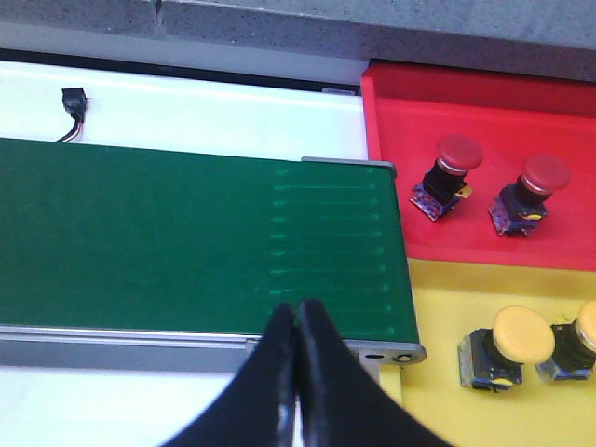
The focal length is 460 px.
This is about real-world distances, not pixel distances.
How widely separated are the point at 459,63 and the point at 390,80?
0.236ft

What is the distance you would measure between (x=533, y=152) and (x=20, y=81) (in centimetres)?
55.6

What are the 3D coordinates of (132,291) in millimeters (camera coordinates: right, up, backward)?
(-102, -49, -290)

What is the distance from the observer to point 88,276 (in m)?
0.293

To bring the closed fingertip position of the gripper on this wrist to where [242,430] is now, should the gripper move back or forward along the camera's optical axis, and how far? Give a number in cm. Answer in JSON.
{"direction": "back", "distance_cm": 5.3}

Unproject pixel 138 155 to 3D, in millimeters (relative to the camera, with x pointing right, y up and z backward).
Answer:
(-121, 45, -356)

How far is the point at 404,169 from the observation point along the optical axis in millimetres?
467

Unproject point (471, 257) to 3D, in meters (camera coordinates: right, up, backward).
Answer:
(0.143, -0.036, -0.374)

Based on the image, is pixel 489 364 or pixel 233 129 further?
pixel 233 129

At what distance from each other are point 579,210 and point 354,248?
0.269 m

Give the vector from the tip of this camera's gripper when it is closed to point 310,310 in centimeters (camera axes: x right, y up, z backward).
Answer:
(0.1, 0.9, 1.0)

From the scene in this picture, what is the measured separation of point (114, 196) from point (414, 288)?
9.79 inches

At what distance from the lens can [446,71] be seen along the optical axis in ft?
1.628

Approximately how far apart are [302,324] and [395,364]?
226mm

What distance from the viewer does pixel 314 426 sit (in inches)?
2.69

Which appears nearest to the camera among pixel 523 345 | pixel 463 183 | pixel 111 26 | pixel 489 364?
pixel 523 345

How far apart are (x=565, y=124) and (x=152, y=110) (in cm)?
46.4

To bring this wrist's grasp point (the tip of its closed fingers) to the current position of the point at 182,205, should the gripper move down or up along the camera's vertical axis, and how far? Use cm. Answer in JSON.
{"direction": "up", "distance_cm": 3.7}

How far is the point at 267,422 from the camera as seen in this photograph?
0.066 m

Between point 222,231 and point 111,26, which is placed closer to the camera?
point 222,231

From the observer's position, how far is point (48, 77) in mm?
502

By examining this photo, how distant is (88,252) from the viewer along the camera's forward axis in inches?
11.92

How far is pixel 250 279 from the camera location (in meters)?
0.303

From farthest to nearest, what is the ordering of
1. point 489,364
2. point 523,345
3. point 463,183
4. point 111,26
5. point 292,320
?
point 111,26 → point 463,183 → point 489,364 → point 523,345 → point 292,320

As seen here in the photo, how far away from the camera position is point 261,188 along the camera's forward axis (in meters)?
0.349

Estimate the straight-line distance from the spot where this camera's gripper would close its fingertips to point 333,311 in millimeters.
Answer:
184

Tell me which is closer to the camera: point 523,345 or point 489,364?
point 523,345
